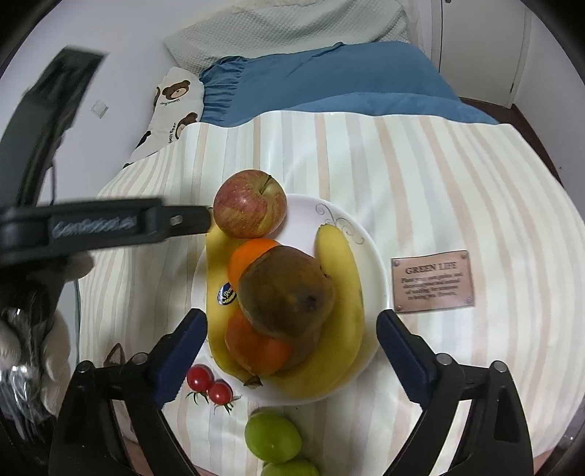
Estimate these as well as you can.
- closest between the white plate at [369, 242] and the brown pear at [285, 289]: the brown pear
- camera-to-red apple at [250, 208] distance: 174 millimeters
- Euclidean distance the red apple at [250, 208] to the brown pear at [285, 289]: 80 millimeters
- farther object (the blue duvet at [329, 81] | the spot at [285, 293]): the blue duvet at [329, 81]
- the white plate at [369, 242] → the blue duvet at [329, 81] length: 881 millimeters
- camera range to the spot at [132, 131]: 794 millimeters
- the spot at [210, 159] depth (from camera): 254 millimeters
- the spot at [389, 348] z-depth: 90 millimeters
